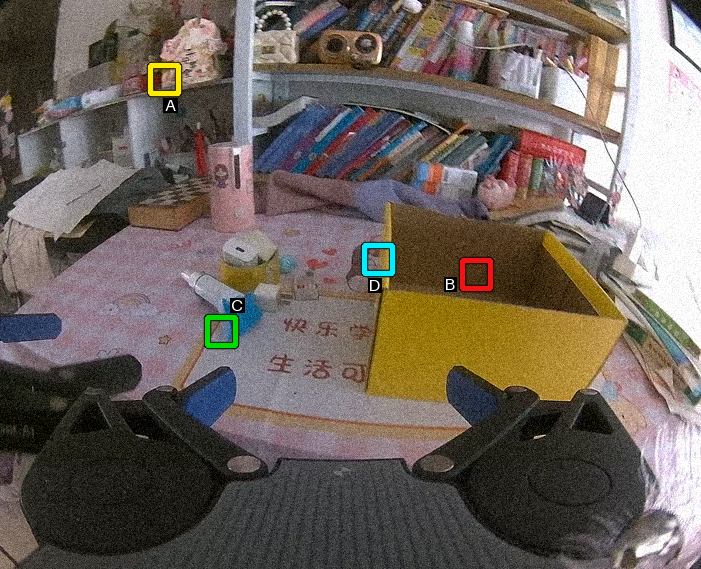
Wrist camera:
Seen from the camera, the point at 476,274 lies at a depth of 0.445 m.
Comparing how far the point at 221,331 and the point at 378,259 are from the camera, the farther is the point at 378,259.
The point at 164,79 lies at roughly 0.585 m from the camera.
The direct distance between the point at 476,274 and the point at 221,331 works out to 0.352 m.
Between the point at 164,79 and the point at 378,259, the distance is 0.676 m.
